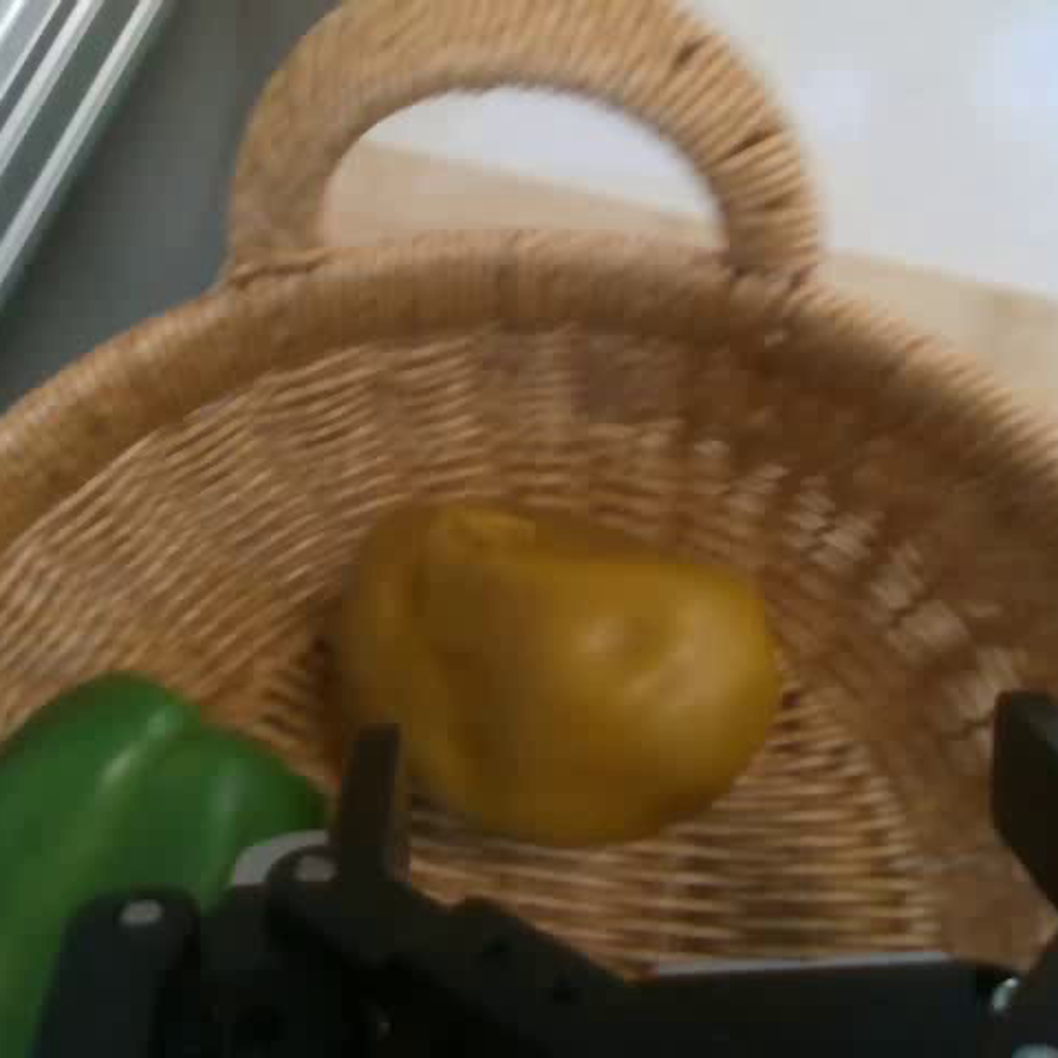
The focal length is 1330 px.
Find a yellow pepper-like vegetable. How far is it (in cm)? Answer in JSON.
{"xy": [558, 671], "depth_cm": 23.5}
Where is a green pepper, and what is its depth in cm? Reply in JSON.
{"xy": [51, 869], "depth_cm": 21.6}
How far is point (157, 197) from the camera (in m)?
0.451
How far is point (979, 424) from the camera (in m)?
0.220
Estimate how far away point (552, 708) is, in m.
0.234
